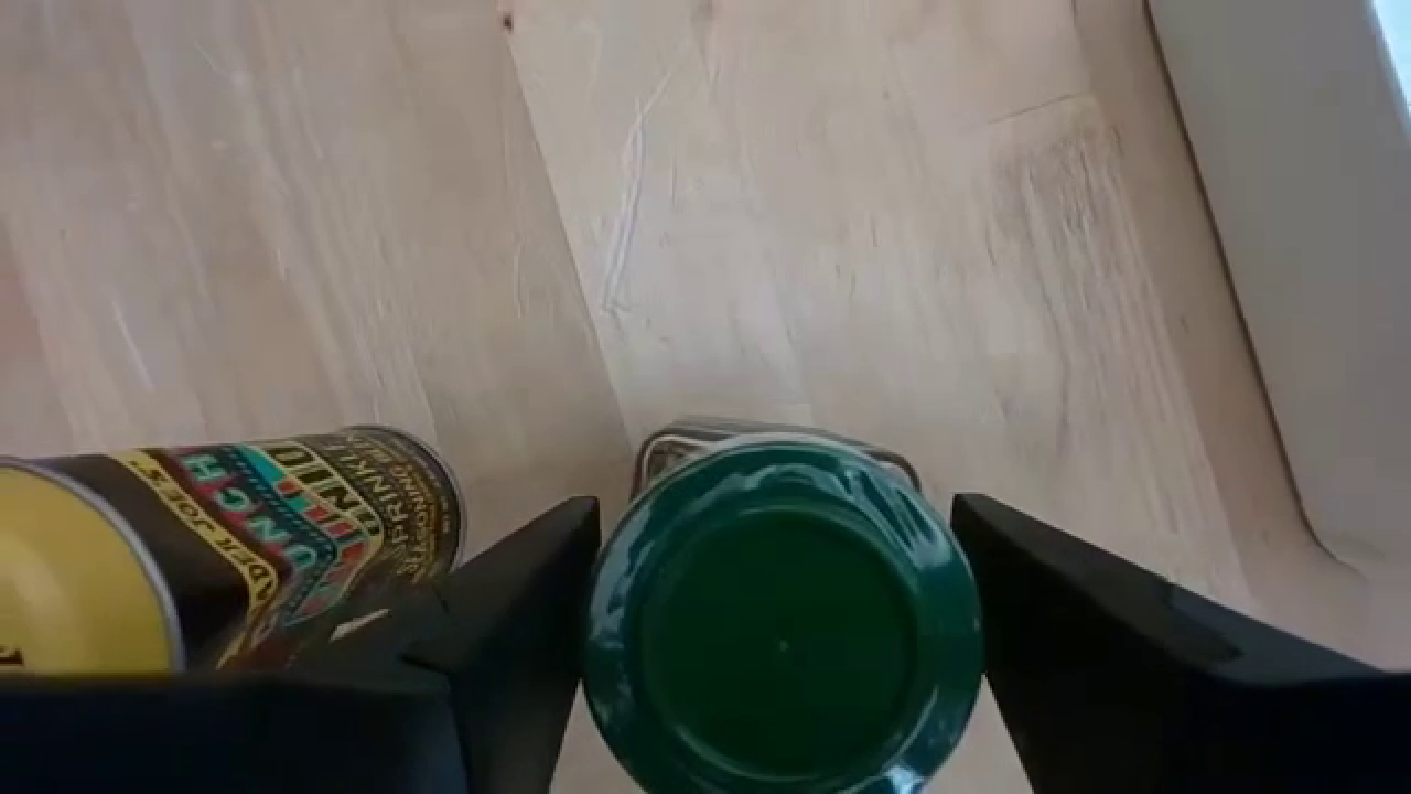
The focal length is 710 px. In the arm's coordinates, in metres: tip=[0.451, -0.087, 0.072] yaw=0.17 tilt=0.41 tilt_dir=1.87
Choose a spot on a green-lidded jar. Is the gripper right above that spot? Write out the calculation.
Green-lidded jar: at (781, 664)
Going straight down, the gripper lands at: (778, 521)
Error right in the image ≈ -0.001 m
Error up in the image ≈ -0.011 m
Image right, in the arm's axes = (cos(yaw), sin(yaw)) = (cos(0.17), sin(0.17)) = (0.986, 0.169)
Image up, in the arm's axes = (-sin(yaw), cos(yaw)) = (-0.169, 0.986)
Move = error right × image right + error up × image up = -0.001 × (0.986, 0.169) + (-0.011) × (-0.169, 0.986) = (0.001, -0.011) m
Target = tip + move = (0.451, -0.087) + (0.001, -0.011) = (0.452, -0.098) m
Distance to move = √(0.001² + (-0.011)²) = 0.011 m
Lined up (within 0.02 m)? 0.011 < 0.02, so yes
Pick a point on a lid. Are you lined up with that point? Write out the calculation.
Lid: at (80, 598)
Going straight down, the gripper lands at: (778, 521)
Error right in the image ≈ -0.078 m
Error up in the image ≈ -0.006 m
Image right, in the arm's axes = (cos(yaw), sin(yaw)) = (cos(0.17), sin(0.17)) = (0.986, 0.169)
Image up, in the arm's axes = (-sin(yaw), cos(yaw)) = (-0.169, 0.986)
Move = error right × image right + error up × image up = -0.078 × (0.986, 0.169) + (-0.006) × (-0.169, 0.986) = (-0.076, -0.019) m
Target = tip + move = (0.451, -0.087) + (-0.076, -0.019) = (0.375, -0.106) m
Distance to move = √((-0.076)² + (-0.019)²) = 0.078 m
Lined up (within 0.02 m)? 0.078 ≥ 0.02, so no
